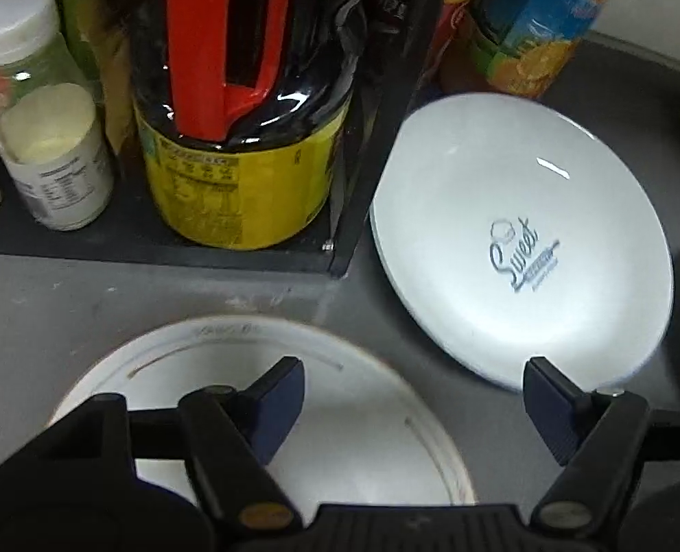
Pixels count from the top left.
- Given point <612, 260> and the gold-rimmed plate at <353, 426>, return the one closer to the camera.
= gold-rimmed plate at <353, 426>
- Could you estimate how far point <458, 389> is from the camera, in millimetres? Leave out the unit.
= 266
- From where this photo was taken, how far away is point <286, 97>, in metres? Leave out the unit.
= 0.182
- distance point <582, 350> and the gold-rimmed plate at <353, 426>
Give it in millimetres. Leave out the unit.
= 144
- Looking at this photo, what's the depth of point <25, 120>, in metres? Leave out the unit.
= 0.198
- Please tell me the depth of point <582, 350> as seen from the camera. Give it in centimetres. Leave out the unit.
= 27.4
